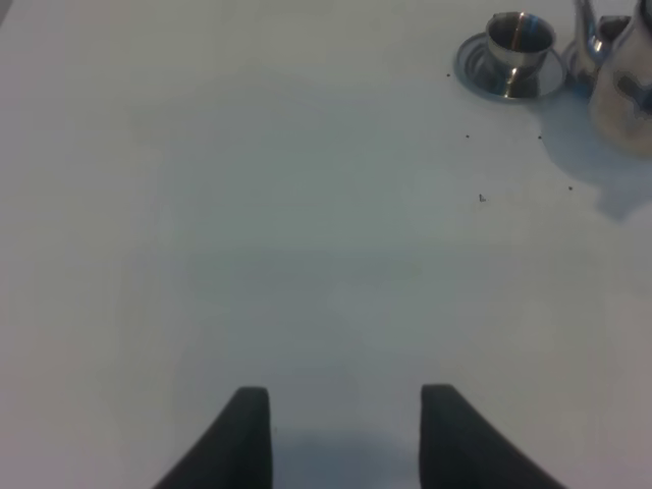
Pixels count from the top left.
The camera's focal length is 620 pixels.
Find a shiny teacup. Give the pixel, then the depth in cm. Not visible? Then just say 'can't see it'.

(521, 41), 49.7cm

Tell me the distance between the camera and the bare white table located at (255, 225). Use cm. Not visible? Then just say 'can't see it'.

41.1cm

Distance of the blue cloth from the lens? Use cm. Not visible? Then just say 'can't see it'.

can't see it

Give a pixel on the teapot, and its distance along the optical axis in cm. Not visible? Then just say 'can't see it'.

(623, 87), 40.0cm

